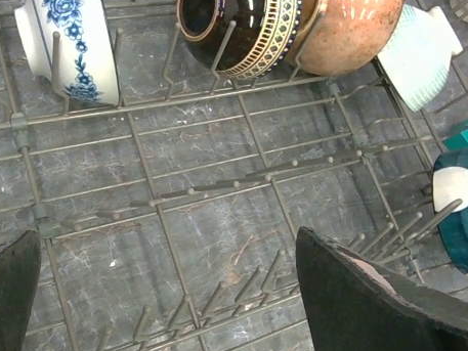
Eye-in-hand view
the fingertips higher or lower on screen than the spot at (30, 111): Lower
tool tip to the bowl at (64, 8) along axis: 186 millimeters
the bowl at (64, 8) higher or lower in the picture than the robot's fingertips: Higher
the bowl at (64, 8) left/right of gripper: Left
